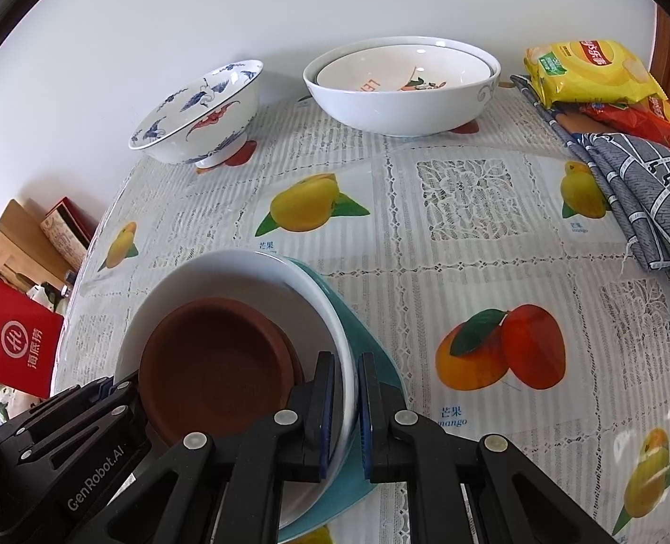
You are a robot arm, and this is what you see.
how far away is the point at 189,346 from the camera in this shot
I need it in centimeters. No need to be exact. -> 12
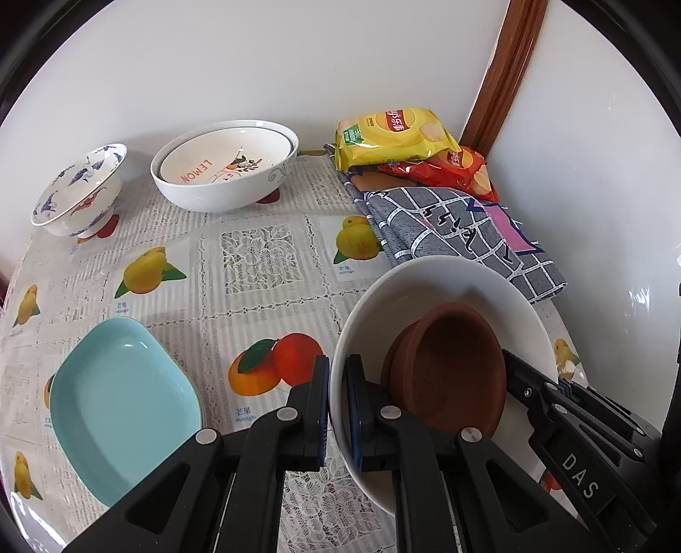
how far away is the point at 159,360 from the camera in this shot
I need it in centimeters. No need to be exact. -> 17
